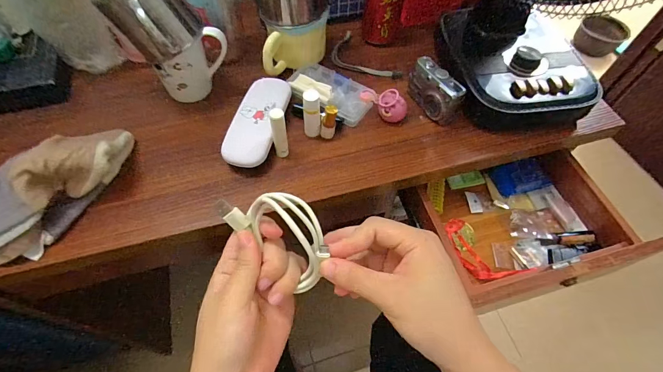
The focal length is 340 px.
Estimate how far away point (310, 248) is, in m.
0.237
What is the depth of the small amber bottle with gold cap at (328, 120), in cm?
46.5
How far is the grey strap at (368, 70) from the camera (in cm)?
56.7
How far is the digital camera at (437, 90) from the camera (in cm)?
49.1
